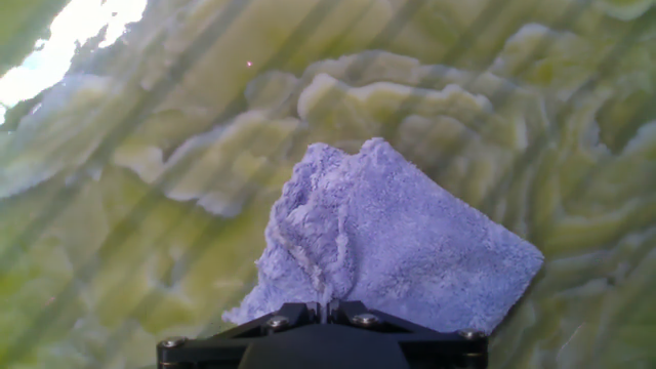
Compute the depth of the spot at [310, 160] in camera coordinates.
Approx. 24.1 cm
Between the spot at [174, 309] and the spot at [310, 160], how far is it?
Approx. 13.0 cm
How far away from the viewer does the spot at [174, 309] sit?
Approx. 28.5 cm
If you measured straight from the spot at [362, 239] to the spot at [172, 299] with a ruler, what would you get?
Approx. 13.2 cm
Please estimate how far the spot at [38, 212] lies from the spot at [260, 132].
Approx. 14.0 cm
